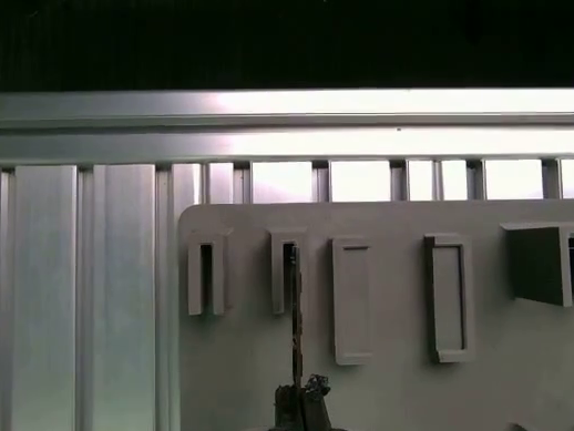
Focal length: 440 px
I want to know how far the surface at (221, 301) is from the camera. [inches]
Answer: 7 inches.
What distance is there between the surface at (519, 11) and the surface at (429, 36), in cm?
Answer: 23 centimeters.
